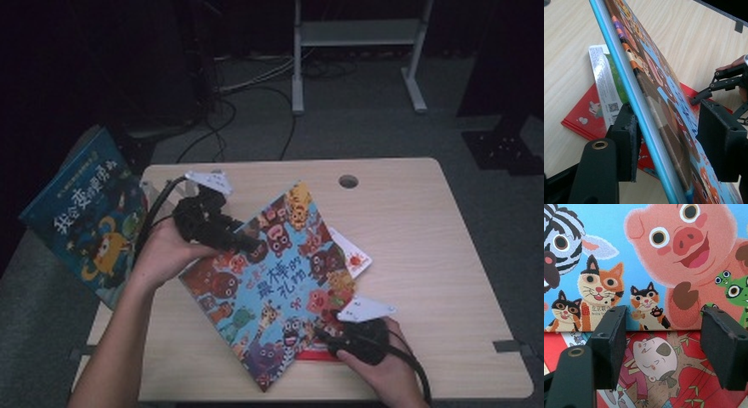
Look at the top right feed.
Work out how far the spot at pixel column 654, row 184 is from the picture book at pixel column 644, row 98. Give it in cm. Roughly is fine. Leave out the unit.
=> 23
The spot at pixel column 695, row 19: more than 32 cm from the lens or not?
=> Yes.
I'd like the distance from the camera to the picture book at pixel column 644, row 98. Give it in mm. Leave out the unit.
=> 83
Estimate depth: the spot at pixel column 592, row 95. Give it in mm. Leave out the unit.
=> 305
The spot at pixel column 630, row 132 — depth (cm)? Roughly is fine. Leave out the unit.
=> 7
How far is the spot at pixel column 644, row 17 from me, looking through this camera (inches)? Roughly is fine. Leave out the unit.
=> 17
